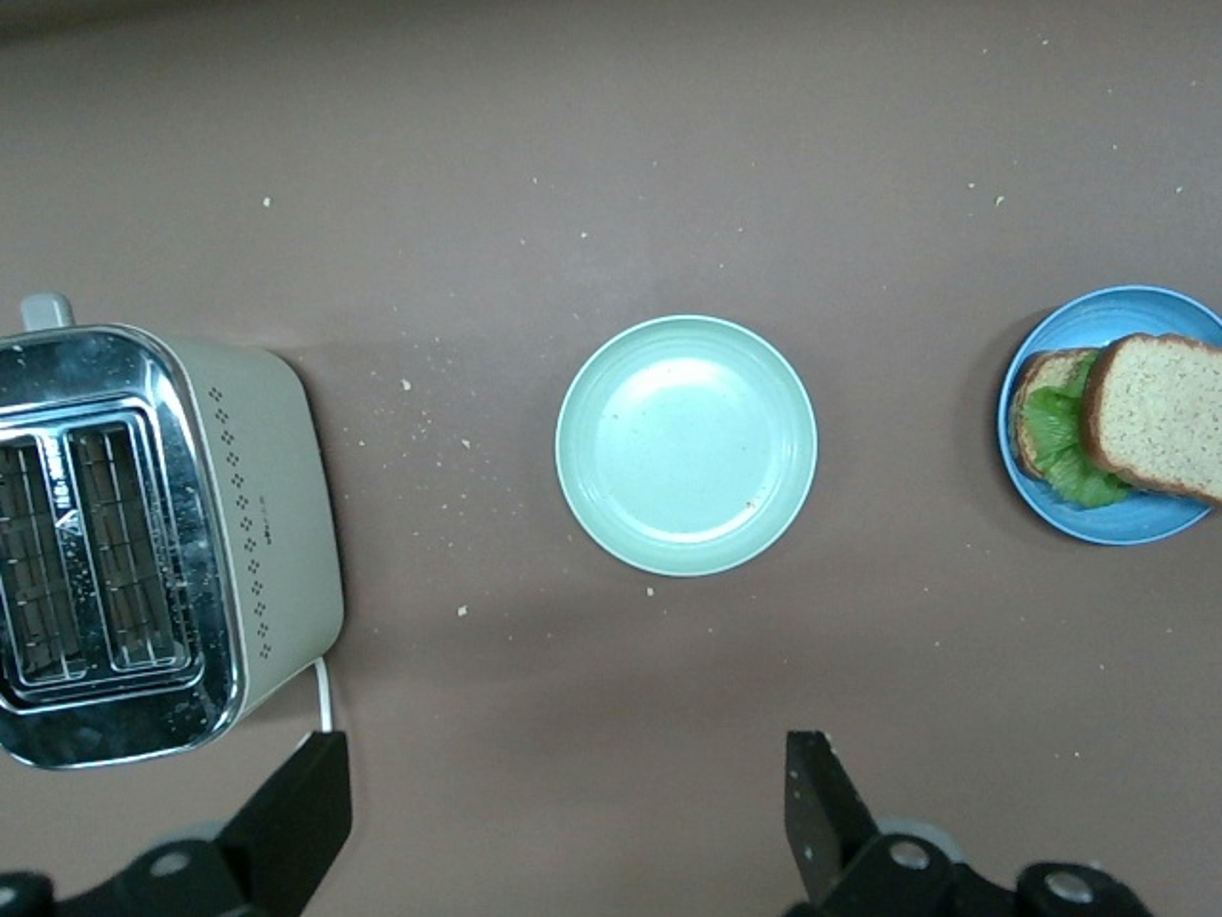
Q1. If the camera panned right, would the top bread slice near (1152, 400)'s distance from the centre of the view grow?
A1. no

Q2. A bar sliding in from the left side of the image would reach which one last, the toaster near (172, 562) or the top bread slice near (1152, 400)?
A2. the top bread slice

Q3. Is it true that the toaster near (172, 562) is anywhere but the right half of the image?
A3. yes

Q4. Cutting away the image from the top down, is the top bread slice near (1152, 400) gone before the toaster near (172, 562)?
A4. yes

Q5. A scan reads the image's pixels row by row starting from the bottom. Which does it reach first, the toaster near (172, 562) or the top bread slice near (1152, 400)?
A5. the toaster

